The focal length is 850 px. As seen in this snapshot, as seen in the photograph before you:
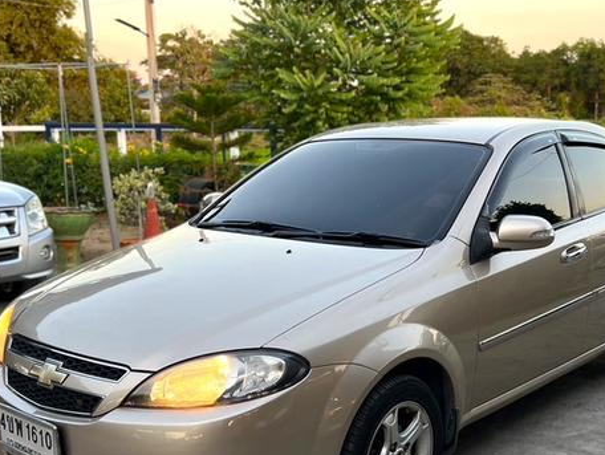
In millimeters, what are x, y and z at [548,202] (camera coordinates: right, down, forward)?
(1197, -123, 4121)

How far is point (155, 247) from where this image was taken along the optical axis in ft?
13.1

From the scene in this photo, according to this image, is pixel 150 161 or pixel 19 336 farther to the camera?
pixel 150 161

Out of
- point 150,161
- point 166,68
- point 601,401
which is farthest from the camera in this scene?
point 166,68

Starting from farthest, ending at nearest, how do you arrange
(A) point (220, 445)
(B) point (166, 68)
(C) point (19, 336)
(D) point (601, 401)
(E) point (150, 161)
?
(B) point (166, 68) → (E) point (150, 161) → (D) point (601, 401) → (C) point (19, 336) → (A) point (220, 445)

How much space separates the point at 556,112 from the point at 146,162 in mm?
52628

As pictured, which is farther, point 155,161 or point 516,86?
point 516,86

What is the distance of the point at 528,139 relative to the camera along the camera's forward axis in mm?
4196

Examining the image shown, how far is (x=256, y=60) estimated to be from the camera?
1322 cm

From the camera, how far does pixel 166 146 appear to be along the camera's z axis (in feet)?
52.3

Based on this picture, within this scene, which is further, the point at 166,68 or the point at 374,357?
the point at 166,68

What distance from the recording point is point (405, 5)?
13649 mm

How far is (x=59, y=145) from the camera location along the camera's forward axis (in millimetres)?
12994

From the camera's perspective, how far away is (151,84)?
87.2 ft

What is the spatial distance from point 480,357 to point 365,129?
1627 mm

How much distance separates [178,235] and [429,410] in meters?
1.56

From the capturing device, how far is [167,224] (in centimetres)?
1146

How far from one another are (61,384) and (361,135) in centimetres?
221

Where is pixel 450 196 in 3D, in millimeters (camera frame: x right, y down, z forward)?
(645, -132, 3715)

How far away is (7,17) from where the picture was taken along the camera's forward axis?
35113mm

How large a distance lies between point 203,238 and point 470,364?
136cm

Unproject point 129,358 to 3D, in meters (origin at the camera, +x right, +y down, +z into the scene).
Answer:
(-0.56, 0.43, 2.80)

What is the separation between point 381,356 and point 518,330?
3.42ft
